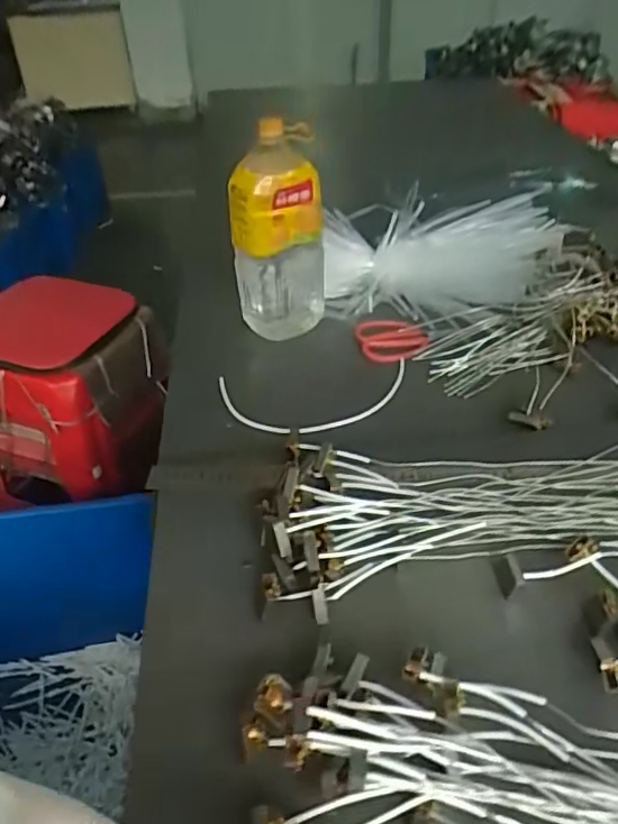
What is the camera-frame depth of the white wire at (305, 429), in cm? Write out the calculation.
Edge pixels: (221, 401), (401, 384)
Real size parallel to the image plane ≈ 23.6 cm
Size in the image = √((401 − 221)² + (401 − 384)²) = 181 px
Focal length ≈ 650 px
Depth = focal length × real size ÷ size in the image = 650 × 23.6 ÷ 181 = 84.8 cm
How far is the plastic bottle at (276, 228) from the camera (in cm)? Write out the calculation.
Edge pixels: (272, 116), (279, 340)
Real size parallel to the image plane ≈ 31.7 cm
Size in the image = √((279 − 272)² + (340 − 116)²) = 224 px
Depth = focal length × real size ÷ size in the image = 650 × 31.7 ÷ 224 = 92.0 cm
